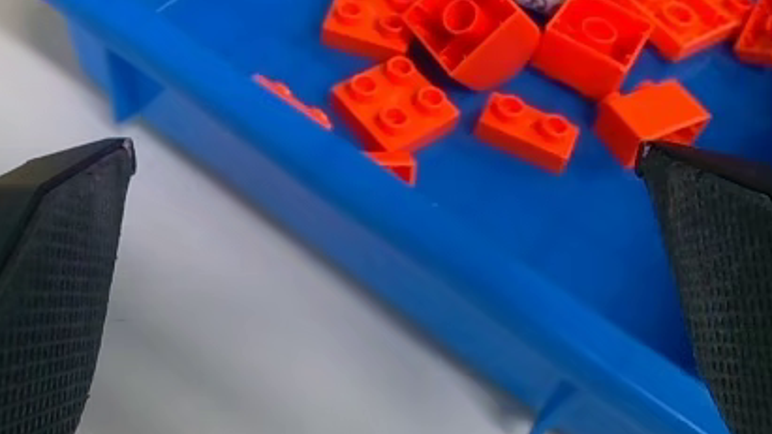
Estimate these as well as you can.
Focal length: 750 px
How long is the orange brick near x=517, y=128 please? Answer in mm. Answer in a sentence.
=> Tip to tip, the orange brick near x=517, y=128 measures about 30 mm.
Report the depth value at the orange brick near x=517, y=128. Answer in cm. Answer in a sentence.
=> The distance between the lens and the orange brick near x=517, y=128 is 23 cm.
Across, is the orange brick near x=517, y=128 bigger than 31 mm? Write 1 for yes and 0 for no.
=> 0
